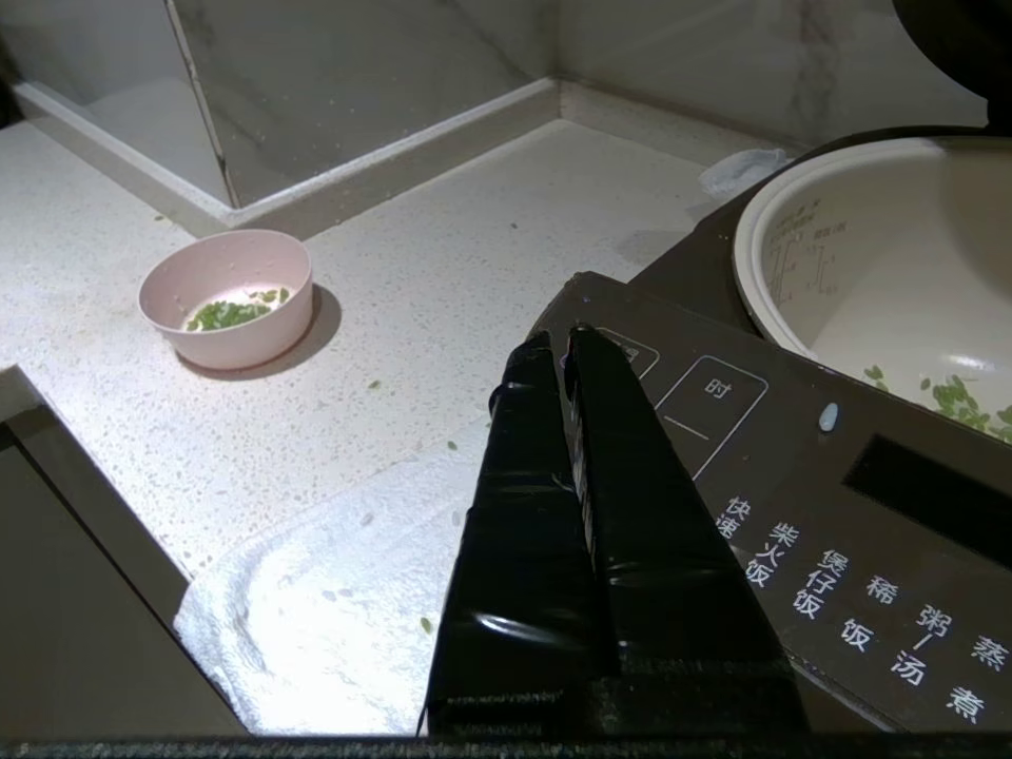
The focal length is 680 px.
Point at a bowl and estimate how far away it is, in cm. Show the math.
Position in the image: (235, 265)
Edge pixels: (141, 313), (313, 288)
Size in the image = sqrt((313 - 141)^2 + (313 - 288)^2) = 174 px
Real size ≈ 12.0 cm
Distance = focal length * real size / size in the image = 680 * 12.0 / 174 = 46.9 cm
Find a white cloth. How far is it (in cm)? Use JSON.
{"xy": [300, 634], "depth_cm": 32.3}
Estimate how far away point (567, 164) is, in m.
0.683
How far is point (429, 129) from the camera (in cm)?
65.7
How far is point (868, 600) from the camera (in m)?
0.128
